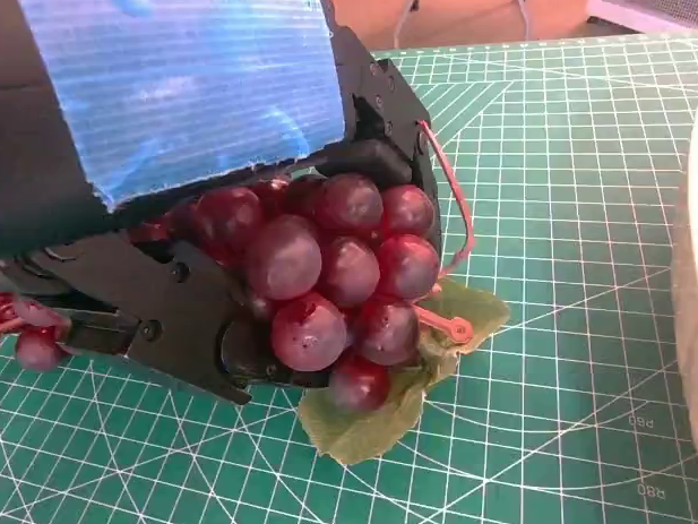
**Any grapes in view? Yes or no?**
yes

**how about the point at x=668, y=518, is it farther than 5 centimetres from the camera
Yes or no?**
yes

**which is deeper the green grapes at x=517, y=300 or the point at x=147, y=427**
not in this picture

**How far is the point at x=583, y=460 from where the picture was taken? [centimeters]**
roughly 11.5 centimetres

